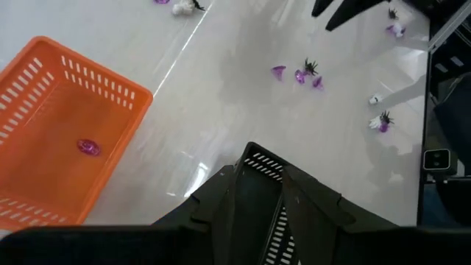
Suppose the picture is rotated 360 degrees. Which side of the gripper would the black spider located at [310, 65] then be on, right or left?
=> right
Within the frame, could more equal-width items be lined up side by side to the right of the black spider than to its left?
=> no
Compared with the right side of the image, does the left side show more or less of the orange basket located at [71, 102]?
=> more
